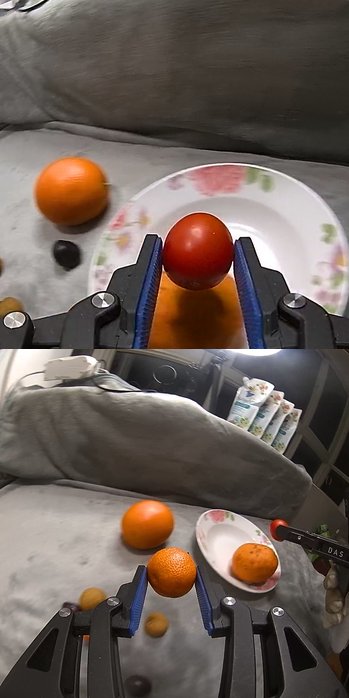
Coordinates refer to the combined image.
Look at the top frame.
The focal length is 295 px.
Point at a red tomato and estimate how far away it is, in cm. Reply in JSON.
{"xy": [198, 251], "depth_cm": 11.1}
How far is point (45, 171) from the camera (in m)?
0.257
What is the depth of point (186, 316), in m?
0.134
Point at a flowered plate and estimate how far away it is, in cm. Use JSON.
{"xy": [289, 203], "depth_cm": 21.7}
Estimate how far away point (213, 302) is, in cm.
14.0
